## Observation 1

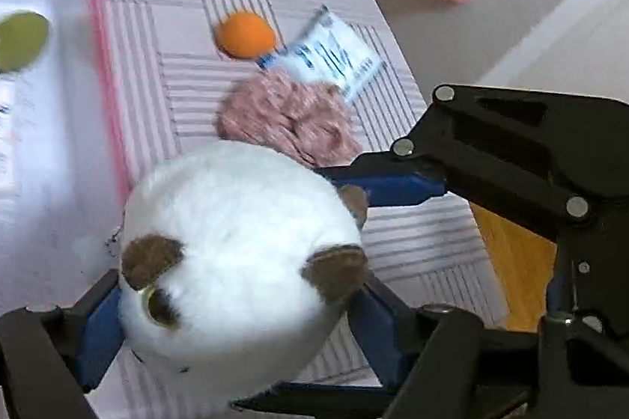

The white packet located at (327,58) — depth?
approximately 487 mm
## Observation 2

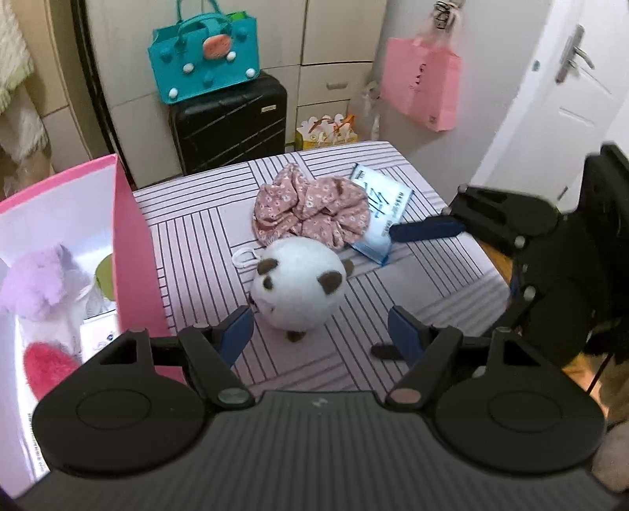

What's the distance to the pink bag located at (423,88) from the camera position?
approximately 792 mm
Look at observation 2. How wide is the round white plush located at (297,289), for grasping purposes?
approximately 68 mm
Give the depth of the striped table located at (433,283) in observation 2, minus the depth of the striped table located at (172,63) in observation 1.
-151 mm
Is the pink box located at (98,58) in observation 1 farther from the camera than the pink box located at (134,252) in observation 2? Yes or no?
yes
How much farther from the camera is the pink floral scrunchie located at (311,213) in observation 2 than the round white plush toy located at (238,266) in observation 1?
127 mm
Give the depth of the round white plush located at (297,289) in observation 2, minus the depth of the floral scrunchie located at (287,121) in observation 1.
-217 mm
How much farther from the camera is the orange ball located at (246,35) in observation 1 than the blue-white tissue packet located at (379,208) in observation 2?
129 mm
